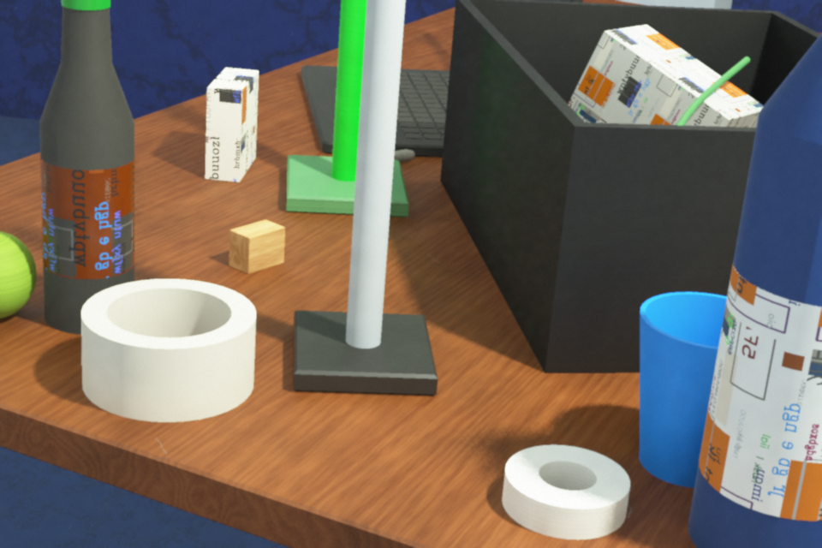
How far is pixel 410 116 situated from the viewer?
1.447m

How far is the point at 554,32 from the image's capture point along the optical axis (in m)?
1.253

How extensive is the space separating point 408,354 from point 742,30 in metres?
0.549

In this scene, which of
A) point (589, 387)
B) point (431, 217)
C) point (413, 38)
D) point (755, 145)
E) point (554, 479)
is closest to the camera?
point (755, 145)

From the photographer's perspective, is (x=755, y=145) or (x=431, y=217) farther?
(x=431, y=217)

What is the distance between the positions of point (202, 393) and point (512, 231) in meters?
0.293

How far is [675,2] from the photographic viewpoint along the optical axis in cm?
389.9

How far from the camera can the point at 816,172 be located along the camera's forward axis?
64.5 cm

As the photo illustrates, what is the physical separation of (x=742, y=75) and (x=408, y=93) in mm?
388

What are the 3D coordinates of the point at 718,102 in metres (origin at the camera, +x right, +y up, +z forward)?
(0.244, 0.136, 1.114)

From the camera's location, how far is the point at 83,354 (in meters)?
0.852

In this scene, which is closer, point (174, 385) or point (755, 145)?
point (755, 145)

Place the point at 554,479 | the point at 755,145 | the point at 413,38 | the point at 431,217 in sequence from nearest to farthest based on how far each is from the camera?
the point at 755,145 < the point at 554,479 < the point at 431,217 < the point at 413,38

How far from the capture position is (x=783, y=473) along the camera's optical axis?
2.290 ft

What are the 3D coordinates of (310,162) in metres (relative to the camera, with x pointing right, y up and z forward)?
(-0.091, 0.101, 1.273)

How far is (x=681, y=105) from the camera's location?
3.670 ft

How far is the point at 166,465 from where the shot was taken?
793 mm

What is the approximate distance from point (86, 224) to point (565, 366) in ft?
1.072

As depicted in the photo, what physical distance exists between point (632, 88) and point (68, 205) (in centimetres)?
47.9

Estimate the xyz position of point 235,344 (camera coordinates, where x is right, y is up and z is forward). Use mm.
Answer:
(-105, -42, 840)

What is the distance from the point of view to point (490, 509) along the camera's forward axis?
769 millimetres

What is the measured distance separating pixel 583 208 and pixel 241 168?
44.9 centimetres
